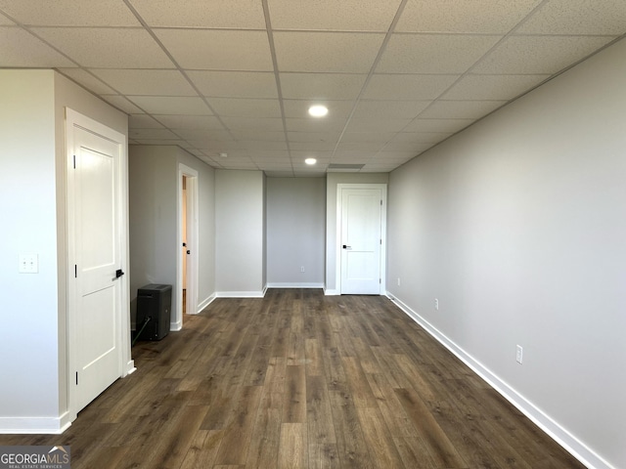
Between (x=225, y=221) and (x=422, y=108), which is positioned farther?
(x=225, y=221)

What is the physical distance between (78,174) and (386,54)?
2269mm

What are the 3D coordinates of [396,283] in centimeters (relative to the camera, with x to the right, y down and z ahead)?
(148, 88, 575)

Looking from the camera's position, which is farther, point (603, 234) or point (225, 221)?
point (225, 221)

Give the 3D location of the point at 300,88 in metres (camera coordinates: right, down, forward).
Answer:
(-0.09, -1.05, 2.33)

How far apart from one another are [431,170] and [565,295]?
2479mm

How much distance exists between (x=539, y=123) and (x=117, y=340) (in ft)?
12.4

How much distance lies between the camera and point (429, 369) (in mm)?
3121

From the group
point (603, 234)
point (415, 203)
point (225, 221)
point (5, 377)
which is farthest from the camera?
point (225, 221)

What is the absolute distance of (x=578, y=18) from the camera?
1.53m

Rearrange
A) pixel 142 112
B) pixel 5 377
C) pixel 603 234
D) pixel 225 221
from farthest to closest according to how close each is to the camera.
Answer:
pixel 225 221 → pixel 142 112 → pixel 5 377 → pixel 603 234

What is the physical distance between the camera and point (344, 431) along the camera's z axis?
2.19m

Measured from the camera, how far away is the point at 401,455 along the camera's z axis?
1.96 metres

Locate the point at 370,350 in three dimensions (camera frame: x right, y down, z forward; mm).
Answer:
(638, 1292, 3607)

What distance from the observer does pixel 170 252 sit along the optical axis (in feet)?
13.5

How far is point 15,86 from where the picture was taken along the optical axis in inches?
83.4

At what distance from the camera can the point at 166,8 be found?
58.5 inches

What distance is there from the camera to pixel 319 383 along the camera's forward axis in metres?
2.84

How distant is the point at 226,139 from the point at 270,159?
126 centimetres

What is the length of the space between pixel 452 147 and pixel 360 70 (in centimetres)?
199

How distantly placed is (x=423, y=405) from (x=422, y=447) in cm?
51

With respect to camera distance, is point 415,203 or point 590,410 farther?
point 415,203

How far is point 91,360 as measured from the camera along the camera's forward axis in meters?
2.52
